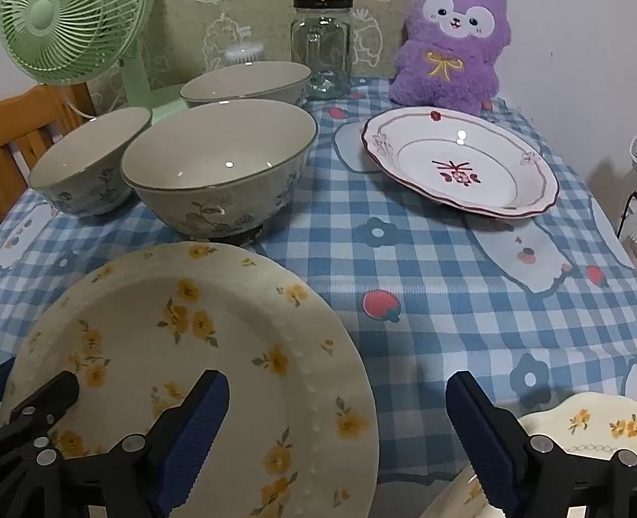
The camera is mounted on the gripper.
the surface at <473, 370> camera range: 16 centimeters
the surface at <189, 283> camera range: 17 centimeters
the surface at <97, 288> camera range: 17 centimeters
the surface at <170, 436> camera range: 7 centimeters
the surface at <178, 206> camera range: 16 centimeters
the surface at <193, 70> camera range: 45 centimeters
